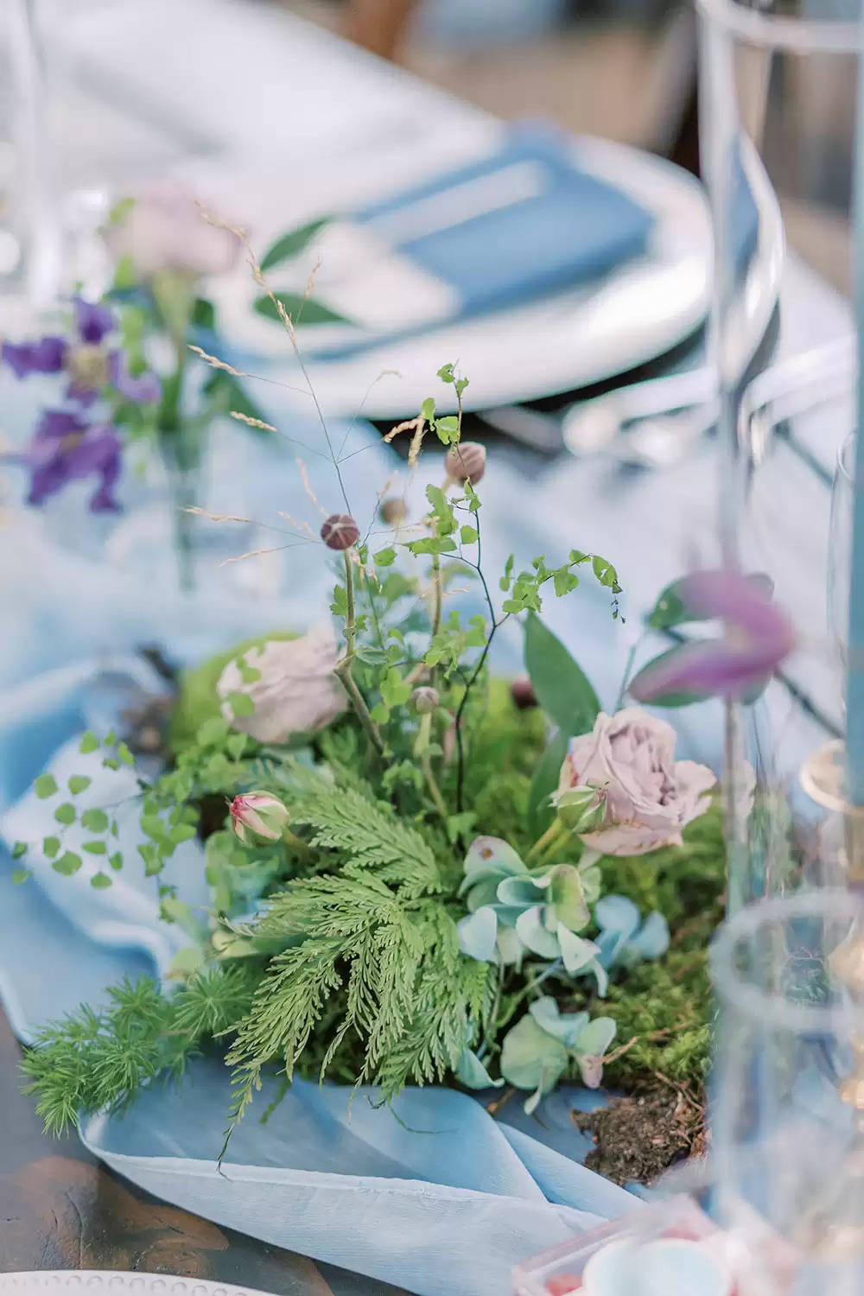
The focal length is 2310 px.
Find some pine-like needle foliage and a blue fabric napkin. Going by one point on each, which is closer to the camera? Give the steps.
Pine-like needle foliage: pixel (365, 953), depth ~ 72.9 cm
Blue fabric napkin: pixel (517, 228), depth ~ 119.8 cm
Depths: 72.9 < 119.8
Answer: pine-like needle foliage
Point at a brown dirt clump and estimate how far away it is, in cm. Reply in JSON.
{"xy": [644, 1133], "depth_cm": 75.1}
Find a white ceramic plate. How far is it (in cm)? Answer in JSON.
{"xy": [548, 321], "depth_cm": 114.8}
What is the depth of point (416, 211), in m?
1.232
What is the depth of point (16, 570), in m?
1.042
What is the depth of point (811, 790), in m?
0.727
